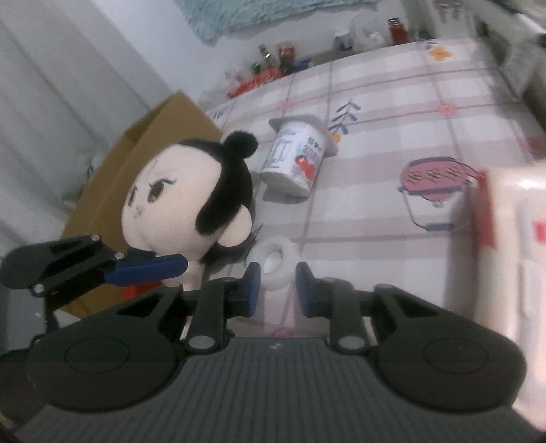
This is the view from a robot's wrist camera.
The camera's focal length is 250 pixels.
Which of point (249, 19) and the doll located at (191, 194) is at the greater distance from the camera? point (249, 19)
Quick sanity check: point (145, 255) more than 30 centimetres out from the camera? no
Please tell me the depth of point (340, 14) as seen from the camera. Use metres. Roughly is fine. 1.18 metres
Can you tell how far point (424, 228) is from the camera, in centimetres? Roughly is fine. 17 centimetres
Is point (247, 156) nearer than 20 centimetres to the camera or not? no
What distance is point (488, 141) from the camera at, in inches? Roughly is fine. 7 inches
